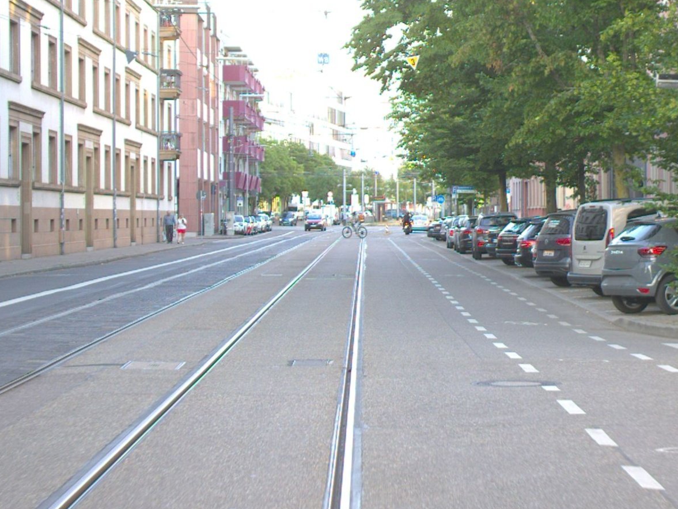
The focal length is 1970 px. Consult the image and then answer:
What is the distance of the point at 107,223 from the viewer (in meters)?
77.7

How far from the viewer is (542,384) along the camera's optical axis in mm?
17182

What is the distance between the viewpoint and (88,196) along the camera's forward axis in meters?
72.0

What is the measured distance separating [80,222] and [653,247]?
139ft

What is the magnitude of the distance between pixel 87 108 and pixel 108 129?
5266mm

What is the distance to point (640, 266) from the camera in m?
30.2

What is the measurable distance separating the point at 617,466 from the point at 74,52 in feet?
193

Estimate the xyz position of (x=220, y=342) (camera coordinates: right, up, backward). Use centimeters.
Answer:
(-136, -101, -2289)

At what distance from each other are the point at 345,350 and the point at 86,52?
52.0 m

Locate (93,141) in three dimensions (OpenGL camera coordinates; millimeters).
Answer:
(-9089, 4160, -73311)

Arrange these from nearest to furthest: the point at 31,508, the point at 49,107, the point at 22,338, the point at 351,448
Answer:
the point at 31,508 → the point at 351,448 → the point at 22,338 → the point at 49,107

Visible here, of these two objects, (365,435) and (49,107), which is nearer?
(365,435)

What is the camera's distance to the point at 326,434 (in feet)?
44.2

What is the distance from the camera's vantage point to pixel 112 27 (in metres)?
77.7

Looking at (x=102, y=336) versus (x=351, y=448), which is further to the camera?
(x=102, y=336)

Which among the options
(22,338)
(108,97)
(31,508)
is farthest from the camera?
(108,97)

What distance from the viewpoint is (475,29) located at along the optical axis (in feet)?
159

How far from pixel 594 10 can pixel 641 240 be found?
14.5 metres

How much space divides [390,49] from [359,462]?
49485 millimetres

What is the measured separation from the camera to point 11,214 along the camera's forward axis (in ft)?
188

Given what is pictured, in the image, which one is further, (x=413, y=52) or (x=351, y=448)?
(x=413, y=52)

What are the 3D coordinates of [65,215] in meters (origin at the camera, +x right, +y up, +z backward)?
(-9.26, 1.31, -67.07)

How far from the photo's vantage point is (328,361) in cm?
2028
